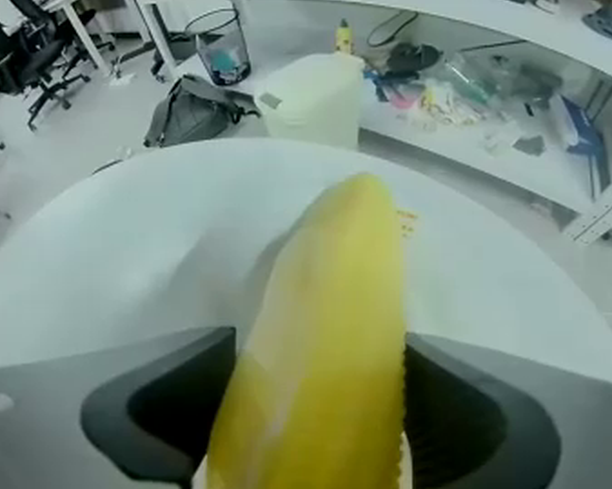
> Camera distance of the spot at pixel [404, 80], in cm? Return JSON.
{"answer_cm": 84.3}
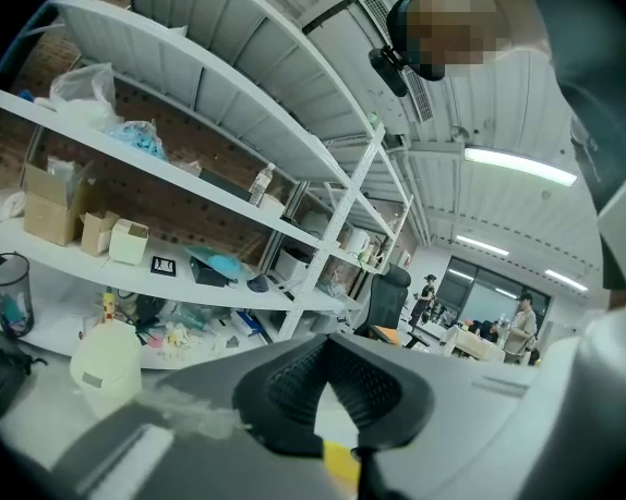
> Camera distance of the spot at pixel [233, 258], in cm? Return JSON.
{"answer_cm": 84.6}
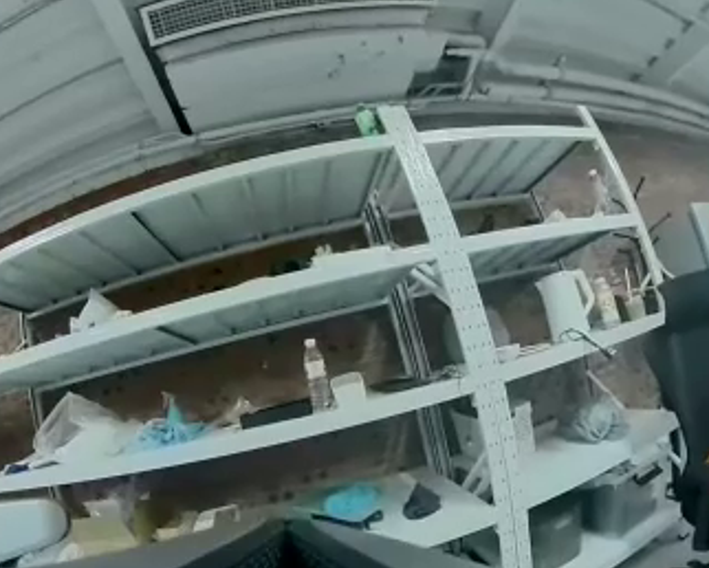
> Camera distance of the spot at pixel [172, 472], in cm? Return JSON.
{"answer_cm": 125.2}
